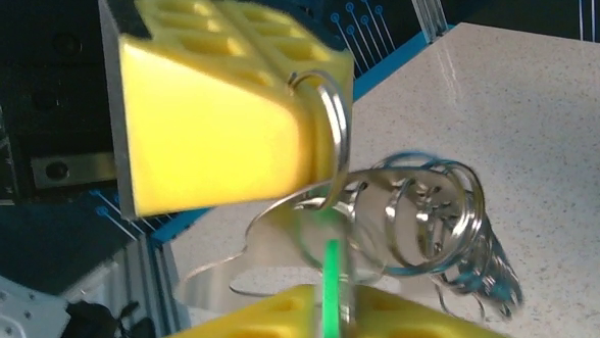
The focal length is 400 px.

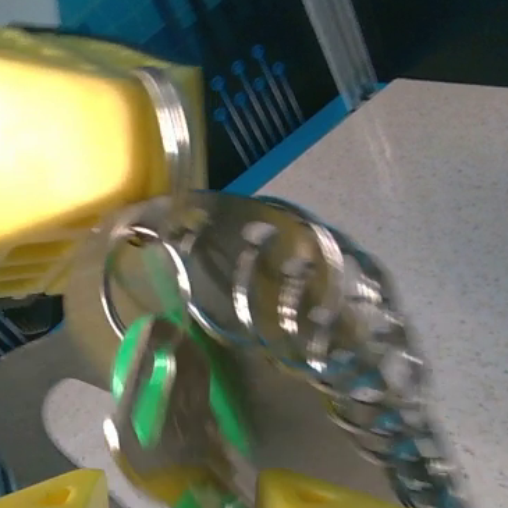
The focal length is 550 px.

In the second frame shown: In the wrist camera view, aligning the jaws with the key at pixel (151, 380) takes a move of 0.4 cm left and 2.7 cm up.
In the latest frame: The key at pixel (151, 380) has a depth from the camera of 7.7 cm.
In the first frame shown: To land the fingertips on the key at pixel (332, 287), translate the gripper 0.1 cm left, 1.8 cm up and 1.3 cm back.
